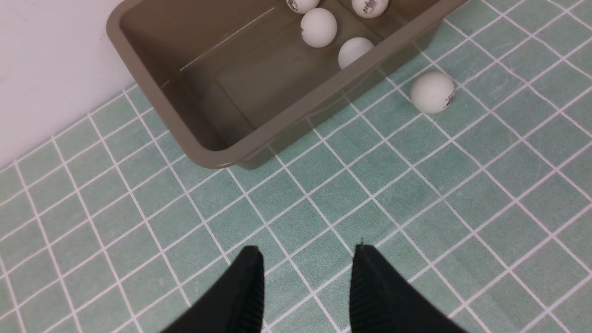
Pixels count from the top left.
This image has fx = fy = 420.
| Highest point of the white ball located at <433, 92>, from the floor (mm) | 38 |
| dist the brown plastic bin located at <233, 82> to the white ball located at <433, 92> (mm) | 217 |
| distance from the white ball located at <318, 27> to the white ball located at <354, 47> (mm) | 53 |
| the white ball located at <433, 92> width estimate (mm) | 40 |
